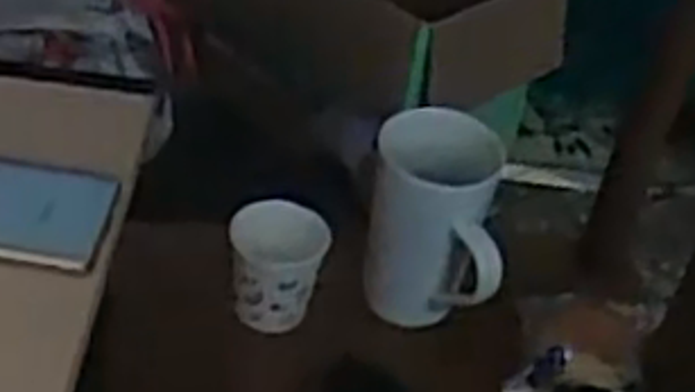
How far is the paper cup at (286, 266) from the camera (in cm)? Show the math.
Opposite edges: (278, 198), (278, 334)
Physical span ~ 9.7 cm
Span in the image = 334 - 198 = 136 px
Focal length ~ 1390 px
Depth = focal length * physical span / span in the image = 1390 * 9.7 / 136 = 99.1 cm
